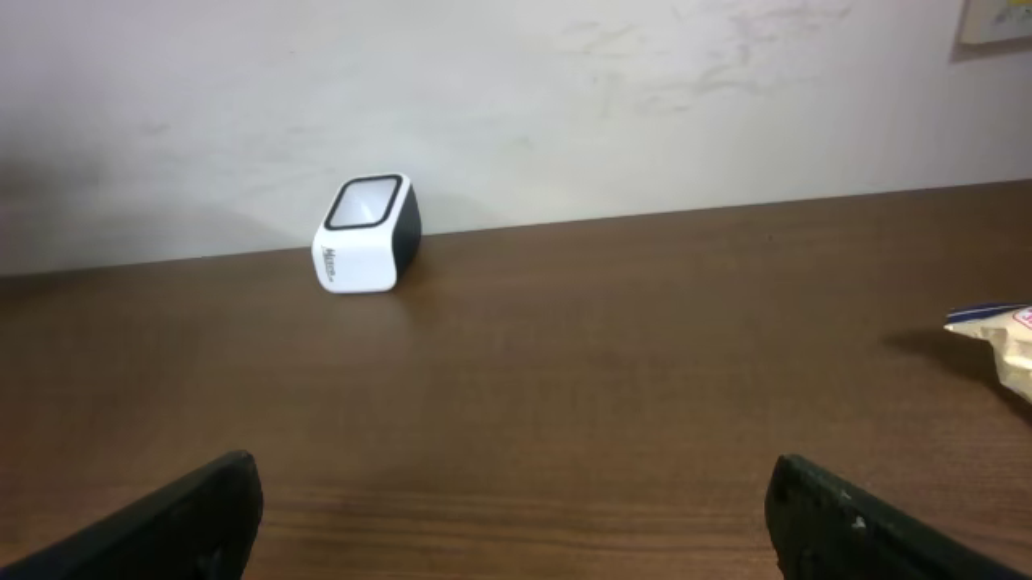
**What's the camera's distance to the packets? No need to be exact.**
30 centimeters

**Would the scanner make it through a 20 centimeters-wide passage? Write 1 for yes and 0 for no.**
1

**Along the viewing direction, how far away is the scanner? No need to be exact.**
52 centimeters

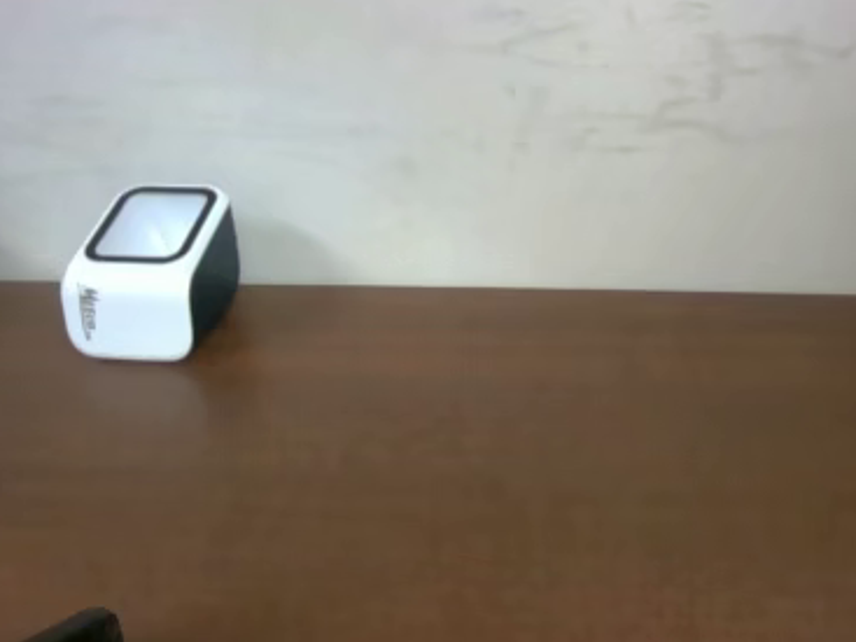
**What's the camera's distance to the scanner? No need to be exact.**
49 centimeters

